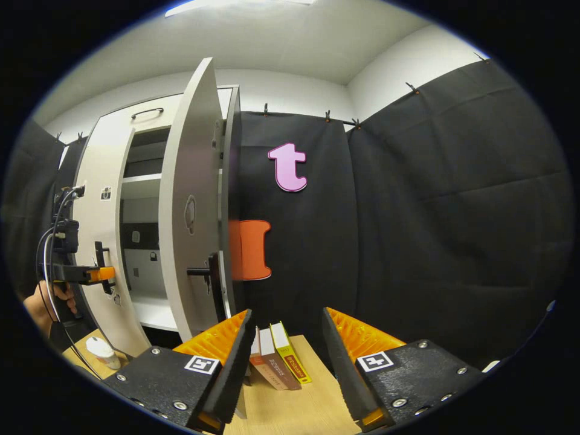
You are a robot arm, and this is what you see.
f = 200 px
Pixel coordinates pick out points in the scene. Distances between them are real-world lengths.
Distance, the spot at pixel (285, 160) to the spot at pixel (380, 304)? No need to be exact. 36 in.
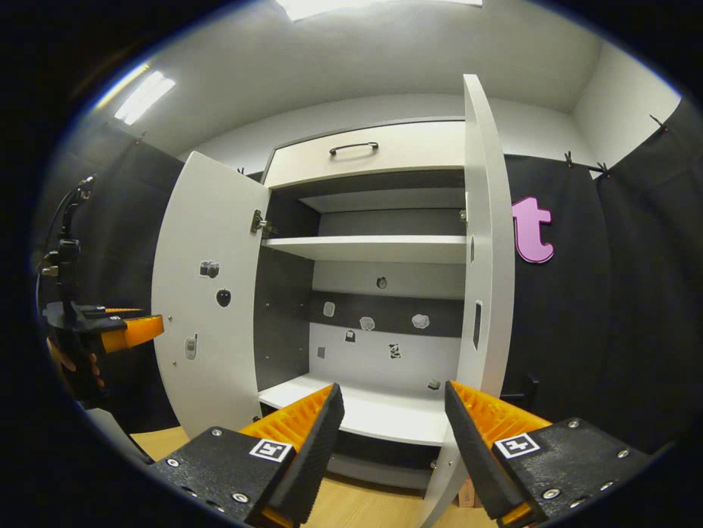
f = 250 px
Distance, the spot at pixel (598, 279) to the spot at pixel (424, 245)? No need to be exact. 30 in.
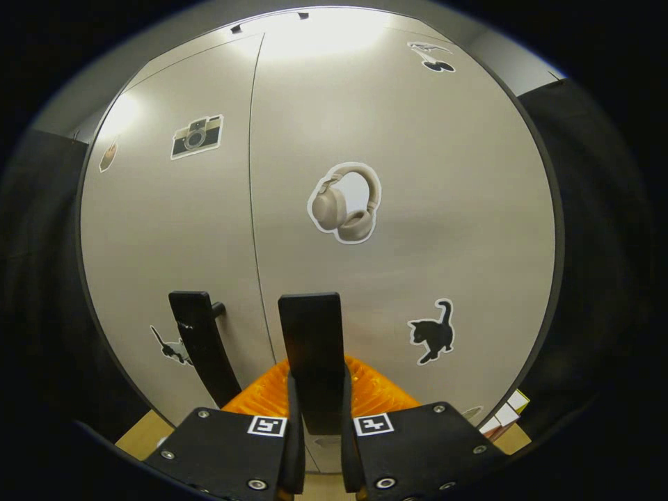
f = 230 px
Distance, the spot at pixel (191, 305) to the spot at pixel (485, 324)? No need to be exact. 9 in.
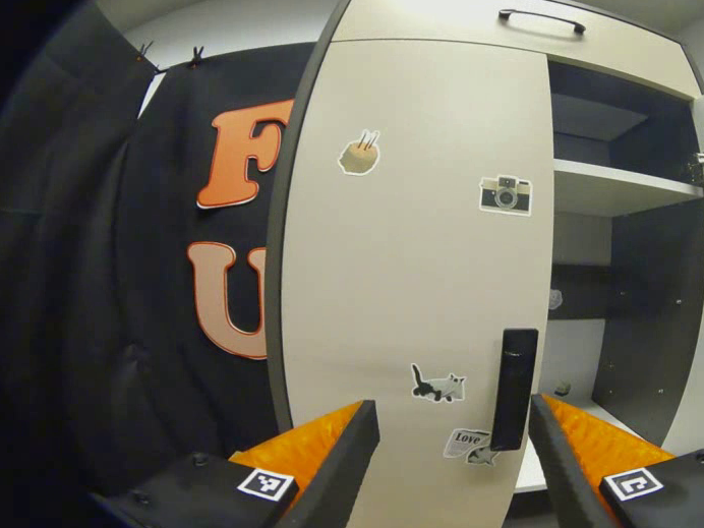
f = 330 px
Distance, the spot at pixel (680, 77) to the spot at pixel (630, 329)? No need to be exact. 20 in.
